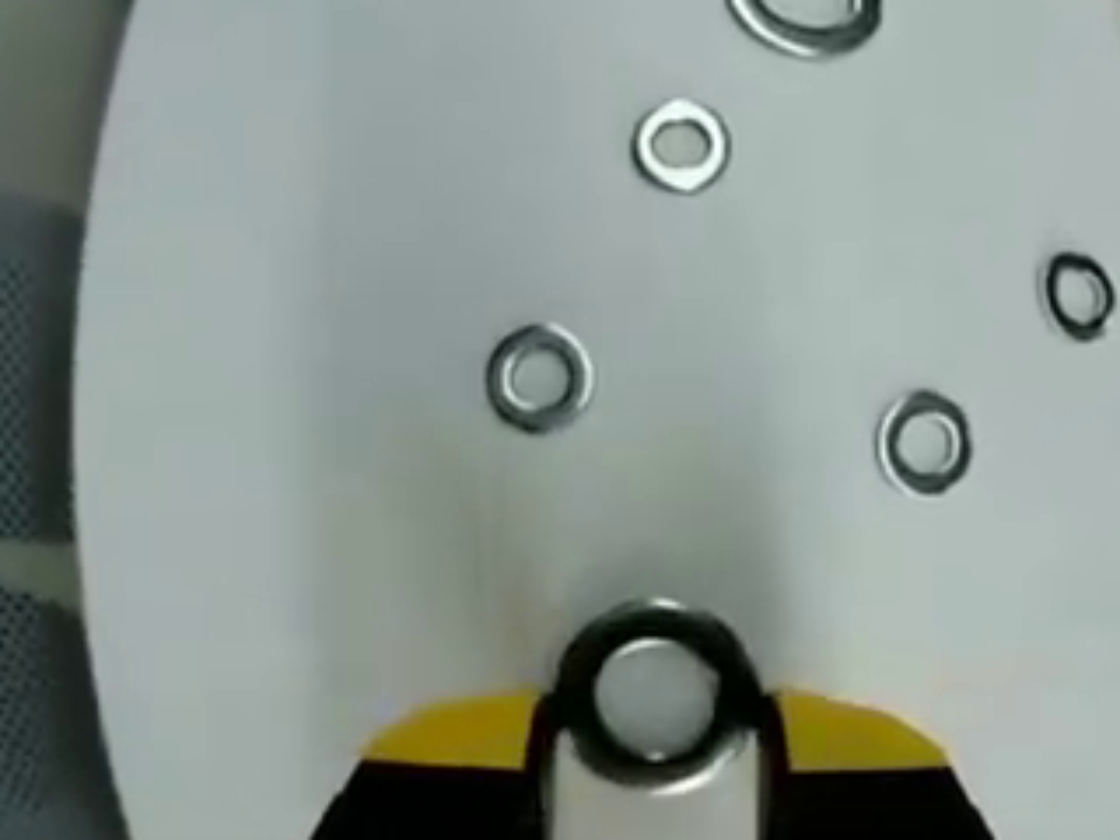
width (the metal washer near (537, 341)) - 19mm.
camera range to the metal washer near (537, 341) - 132mm.
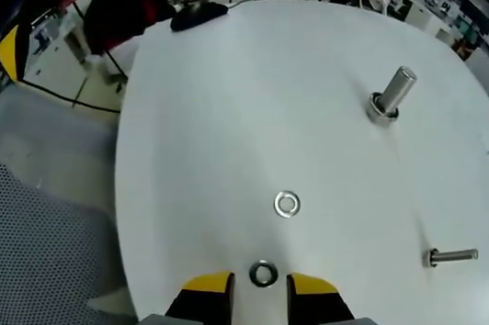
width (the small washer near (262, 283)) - 19mm.
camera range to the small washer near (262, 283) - 121mm.
